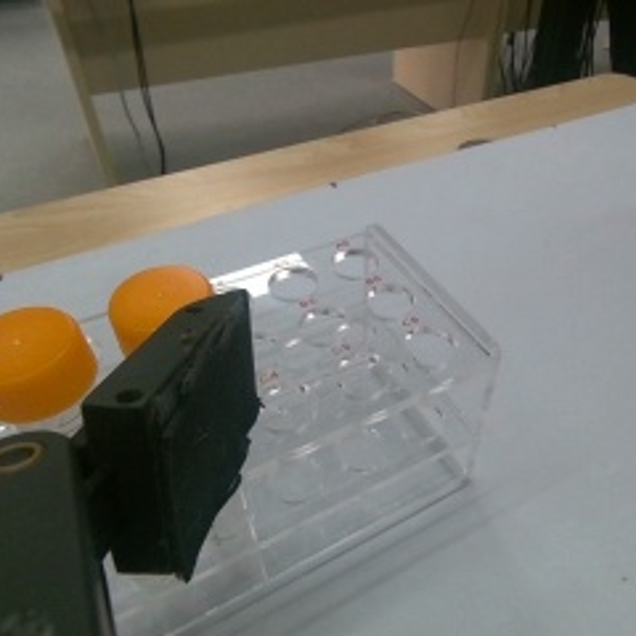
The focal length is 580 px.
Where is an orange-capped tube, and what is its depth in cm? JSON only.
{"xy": [165, 287], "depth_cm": 11.3}
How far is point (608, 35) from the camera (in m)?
1.43
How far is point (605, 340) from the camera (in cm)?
28.6
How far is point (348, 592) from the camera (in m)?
0.19
